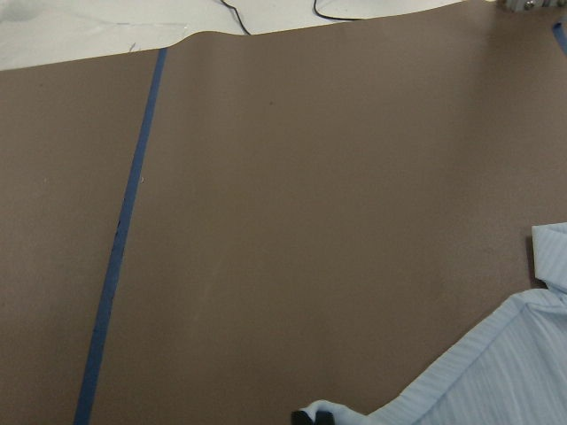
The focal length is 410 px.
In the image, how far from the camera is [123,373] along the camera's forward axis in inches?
10.18

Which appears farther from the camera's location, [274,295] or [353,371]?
[274,295]

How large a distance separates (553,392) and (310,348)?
133mm

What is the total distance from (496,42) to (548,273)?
25.1 centimetres

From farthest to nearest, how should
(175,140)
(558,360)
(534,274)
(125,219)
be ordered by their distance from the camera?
(175,140) → (125,219) → (534,274) → (558,360)

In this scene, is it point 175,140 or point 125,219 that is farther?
point 175,140

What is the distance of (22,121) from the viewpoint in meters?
0.421

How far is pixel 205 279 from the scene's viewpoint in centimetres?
28.9

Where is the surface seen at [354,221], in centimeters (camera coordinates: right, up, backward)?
(5.2, -0.5, -30.1)

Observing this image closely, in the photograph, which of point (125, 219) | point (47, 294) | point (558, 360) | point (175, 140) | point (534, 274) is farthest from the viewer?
point (175, 140)

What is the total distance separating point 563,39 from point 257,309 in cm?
38.0

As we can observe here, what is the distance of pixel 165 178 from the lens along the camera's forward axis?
1.144 ft

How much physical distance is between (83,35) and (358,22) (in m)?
0.503

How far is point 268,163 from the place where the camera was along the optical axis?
1.127 ft

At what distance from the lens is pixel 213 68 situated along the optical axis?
428 mm

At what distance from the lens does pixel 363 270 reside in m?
0.278

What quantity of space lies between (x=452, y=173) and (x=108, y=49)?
0.595 m

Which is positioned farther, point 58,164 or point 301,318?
point 58,164

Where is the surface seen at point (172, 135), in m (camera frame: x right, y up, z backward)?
(-0.102, 0.073, -0.378)

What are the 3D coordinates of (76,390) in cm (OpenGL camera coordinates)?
(-12.9, -11.0, -25.6)

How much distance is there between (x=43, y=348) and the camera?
0.905 feet

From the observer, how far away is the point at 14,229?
33.9 centimetres

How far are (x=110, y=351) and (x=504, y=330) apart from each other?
24.5 cm
